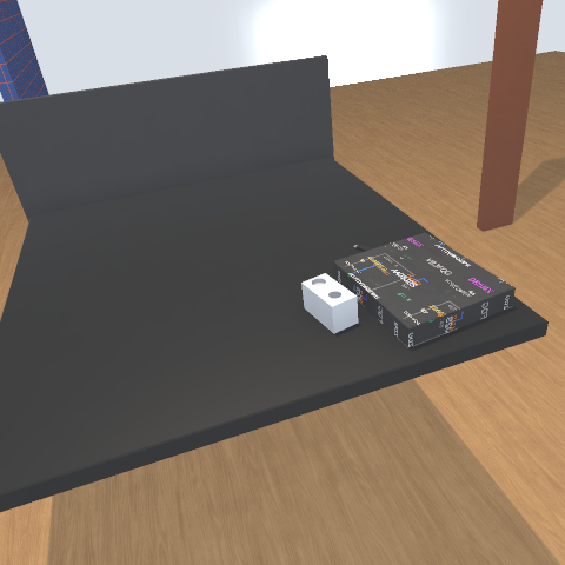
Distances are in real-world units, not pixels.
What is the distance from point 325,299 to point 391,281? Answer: 12.2 cm
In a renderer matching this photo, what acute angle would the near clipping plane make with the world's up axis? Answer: 31 degrees
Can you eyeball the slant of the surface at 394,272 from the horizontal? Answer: 0 degrees
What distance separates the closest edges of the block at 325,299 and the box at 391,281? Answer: 2.9 cm
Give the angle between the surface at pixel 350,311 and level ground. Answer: 90 degrees
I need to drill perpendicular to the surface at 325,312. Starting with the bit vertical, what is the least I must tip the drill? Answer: 90 degrees
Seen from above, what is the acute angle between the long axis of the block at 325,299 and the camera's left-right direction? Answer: 61 degrees
